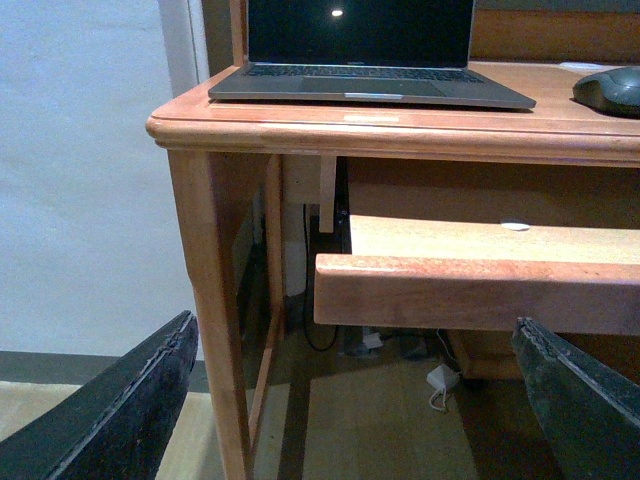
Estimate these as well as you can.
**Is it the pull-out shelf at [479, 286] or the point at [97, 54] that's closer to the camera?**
the pull-out shelf at [479, 286]

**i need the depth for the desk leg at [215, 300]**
about 16.5 inches

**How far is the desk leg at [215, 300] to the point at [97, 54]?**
about 16.3 inches

